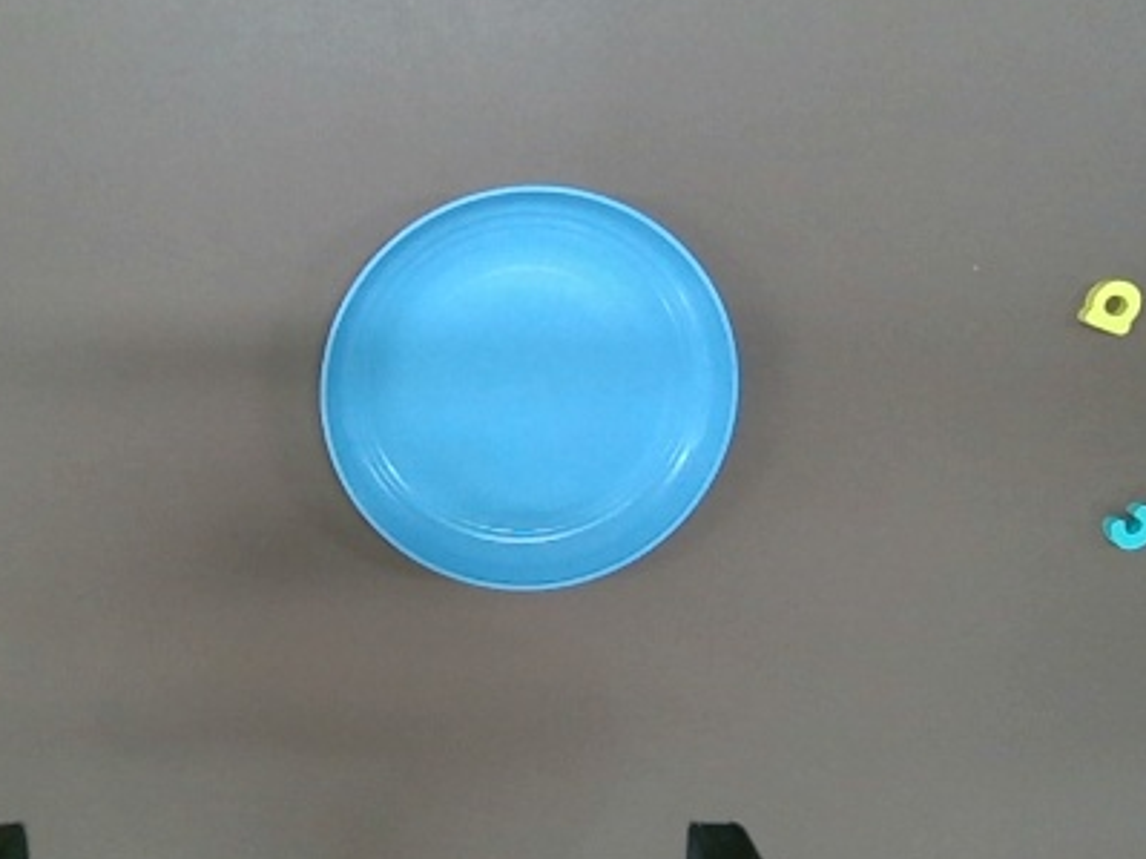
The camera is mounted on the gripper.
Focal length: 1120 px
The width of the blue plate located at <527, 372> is 19.7cm.
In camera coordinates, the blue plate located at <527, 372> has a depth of 54.3cm.
